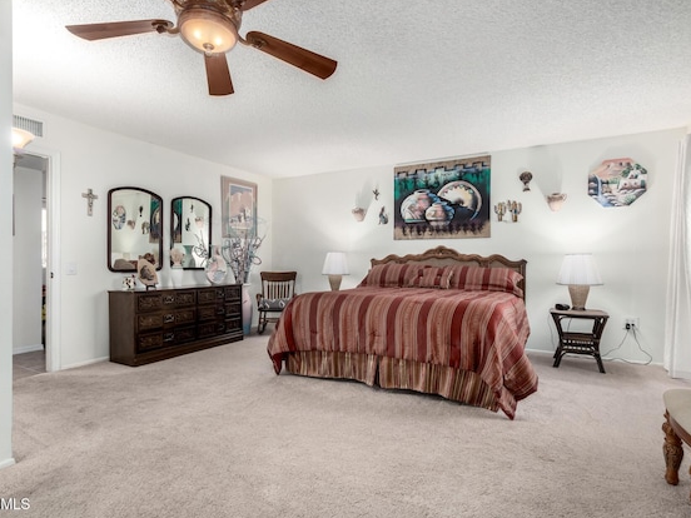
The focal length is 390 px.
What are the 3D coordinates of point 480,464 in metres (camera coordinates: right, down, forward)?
(0.71, 1.09, 2.04)

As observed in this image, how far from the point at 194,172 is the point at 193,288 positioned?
172 centimetres

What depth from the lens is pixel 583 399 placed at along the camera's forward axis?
307cm

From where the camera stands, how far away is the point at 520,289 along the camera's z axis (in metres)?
4.66

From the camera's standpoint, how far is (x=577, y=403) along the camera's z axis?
9.77 feet

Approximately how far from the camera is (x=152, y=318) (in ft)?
13.7

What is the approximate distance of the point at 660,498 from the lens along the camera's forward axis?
1.75 meters

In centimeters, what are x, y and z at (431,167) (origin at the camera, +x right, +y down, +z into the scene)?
(120, -128, 543)

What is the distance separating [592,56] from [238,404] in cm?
356

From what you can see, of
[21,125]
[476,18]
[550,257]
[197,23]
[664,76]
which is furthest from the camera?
[550,257]

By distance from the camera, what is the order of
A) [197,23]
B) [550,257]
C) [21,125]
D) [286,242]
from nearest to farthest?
1. [197,23]
2. [21,125]
3. [550,257]
4. [286,242]

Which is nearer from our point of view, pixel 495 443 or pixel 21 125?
pixel 495 443

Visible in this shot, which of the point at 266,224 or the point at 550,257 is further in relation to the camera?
the point at 266,224

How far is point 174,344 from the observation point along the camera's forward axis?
4.44m

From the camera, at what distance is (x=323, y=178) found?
630 cm

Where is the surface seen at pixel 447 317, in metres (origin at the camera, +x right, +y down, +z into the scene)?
(0.79, 0.45, 3.02)

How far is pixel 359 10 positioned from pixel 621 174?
376cm

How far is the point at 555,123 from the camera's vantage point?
4.01m

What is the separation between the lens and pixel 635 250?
14.3 feet

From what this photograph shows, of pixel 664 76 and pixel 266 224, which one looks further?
pixel 266 224

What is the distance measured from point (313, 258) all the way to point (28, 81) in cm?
412

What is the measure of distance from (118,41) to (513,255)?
4573mm

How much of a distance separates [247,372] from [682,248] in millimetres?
4386
